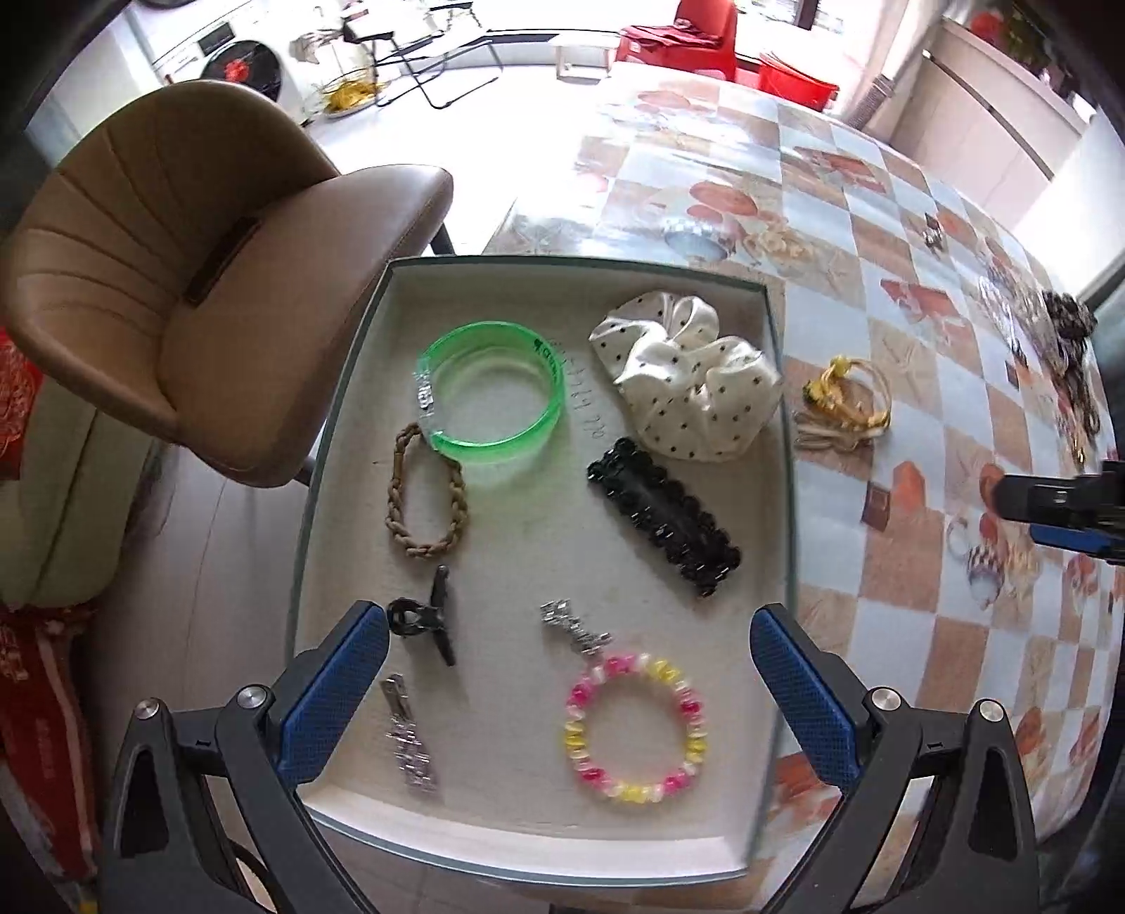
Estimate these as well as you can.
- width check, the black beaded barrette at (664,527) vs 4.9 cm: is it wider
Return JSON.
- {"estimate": false}
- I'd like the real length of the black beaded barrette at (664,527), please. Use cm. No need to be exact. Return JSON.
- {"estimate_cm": 8}
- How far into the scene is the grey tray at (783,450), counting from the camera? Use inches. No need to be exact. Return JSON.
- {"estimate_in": 7}
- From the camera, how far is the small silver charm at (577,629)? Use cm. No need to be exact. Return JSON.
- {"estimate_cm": 18}
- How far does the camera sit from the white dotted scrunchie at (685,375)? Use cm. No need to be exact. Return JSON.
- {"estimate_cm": 18}
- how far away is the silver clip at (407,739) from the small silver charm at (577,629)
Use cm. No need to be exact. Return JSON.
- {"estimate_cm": 10}
